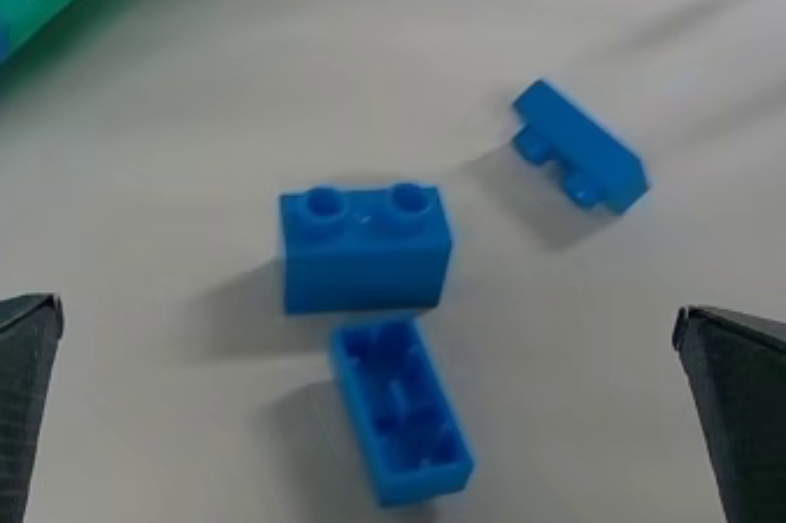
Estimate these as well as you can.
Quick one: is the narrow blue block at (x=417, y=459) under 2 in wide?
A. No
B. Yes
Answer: B.
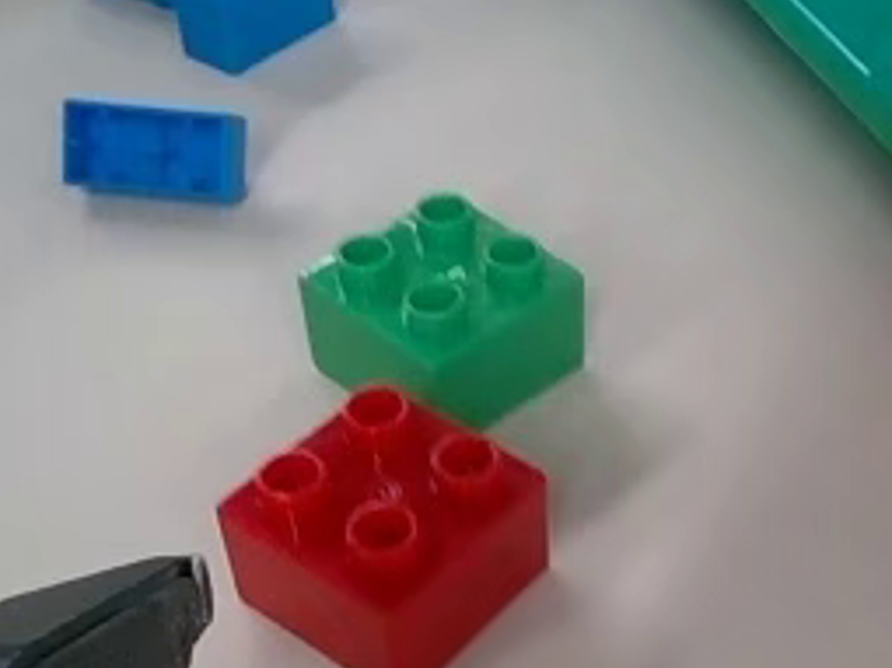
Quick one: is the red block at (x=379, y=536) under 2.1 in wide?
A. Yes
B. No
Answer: A.
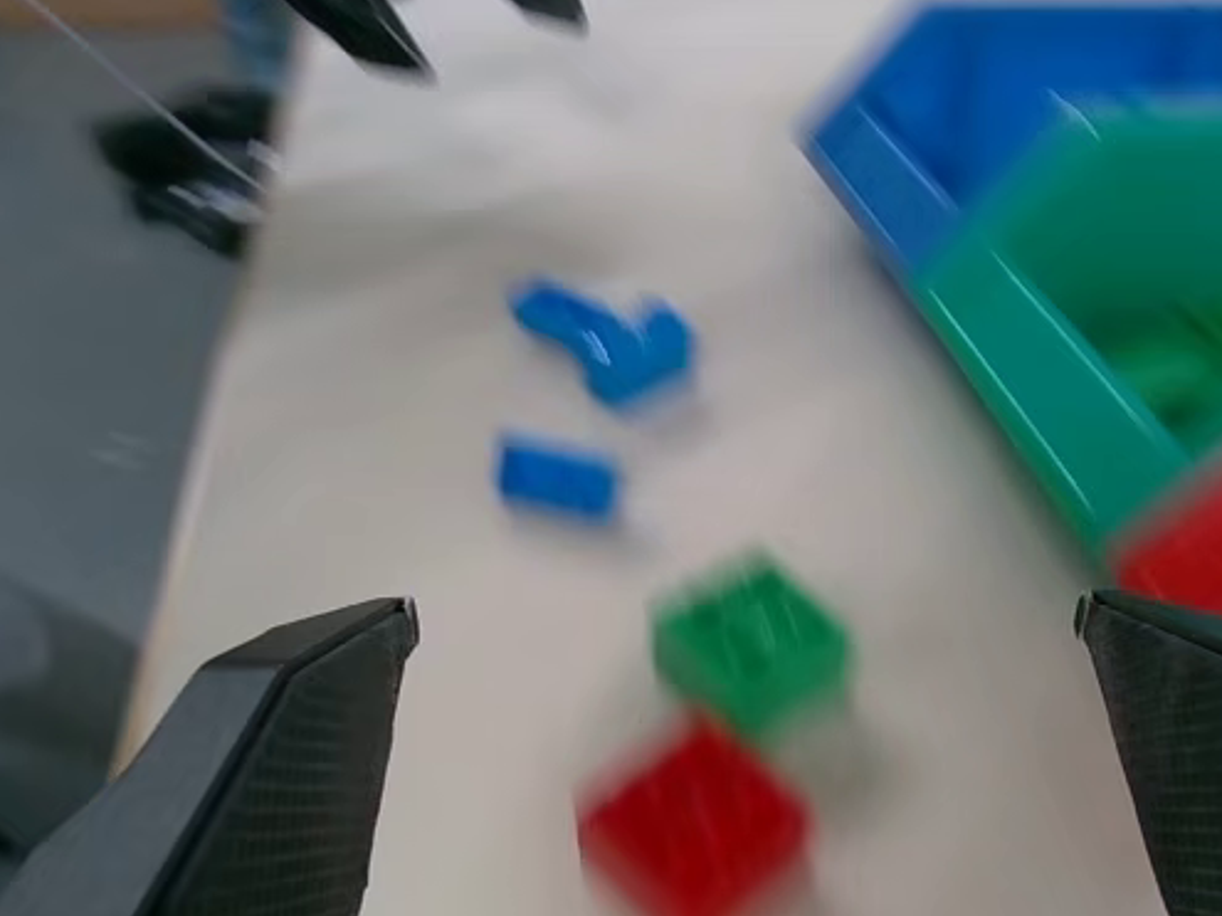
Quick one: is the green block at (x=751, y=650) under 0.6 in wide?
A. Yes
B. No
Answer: B.
